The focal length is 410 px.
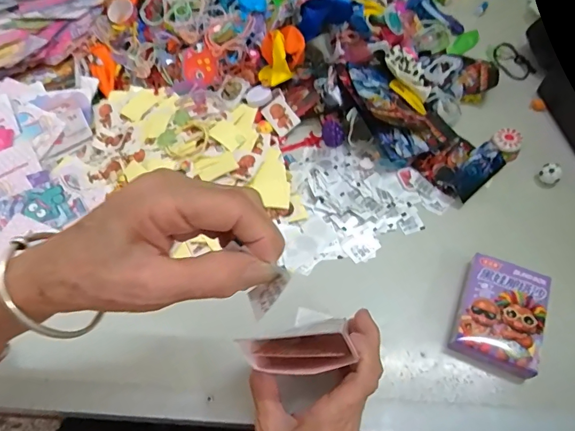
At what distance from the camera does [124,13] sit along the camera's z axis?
1.825 ft

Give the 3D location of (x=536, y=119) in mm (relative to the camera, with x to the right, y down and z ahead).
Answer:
(301, -116, 496)

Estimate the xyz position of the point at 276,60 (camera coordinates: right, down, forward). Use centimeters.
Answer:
(-1.2, -18.2, 48.0)

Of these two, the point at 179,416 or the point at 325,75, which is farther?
the point at 325,75

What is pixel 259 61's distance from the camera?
20.34 inches

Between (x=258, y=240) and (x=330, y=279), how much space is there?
21.8 centimetres

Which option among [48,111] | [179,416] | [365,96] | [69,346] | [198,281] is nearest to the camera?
[198,281]

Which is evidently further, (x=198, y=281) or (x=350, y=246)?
(x=350, y=246)

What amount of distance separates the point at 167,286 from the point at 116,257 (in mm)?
27

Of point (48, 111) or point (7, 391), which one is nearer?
point (7, 391)

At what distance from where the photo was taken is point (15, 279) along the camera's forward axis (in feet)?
0.646

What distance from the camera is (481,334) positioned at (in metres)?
0.344

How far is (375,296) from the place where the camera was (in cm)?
39.4

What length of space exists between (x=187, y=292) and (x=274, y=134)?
0.330 meters

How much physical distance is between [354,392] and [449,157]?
29.8 centimetres

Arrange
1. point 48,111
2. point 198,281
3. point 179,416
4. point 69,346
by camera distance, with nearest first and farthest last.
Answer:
point 198,281 < point 179,416 < point 69,346 < point 48,111

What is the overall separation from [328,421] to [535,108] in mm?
443

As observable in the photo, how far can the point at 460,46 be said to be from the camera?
1.849ft

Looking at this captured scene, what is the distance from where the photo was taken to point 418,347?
367mm

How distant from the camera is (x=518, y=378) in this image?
1.131ft

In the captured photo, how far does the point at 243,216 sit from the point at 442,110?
0.379 meters

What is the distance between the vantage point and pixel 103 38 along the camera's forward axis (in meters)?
0.539

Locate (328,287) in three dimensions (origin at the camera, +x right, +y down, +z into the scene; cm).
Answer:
(4.0, 7.0, 39.9)
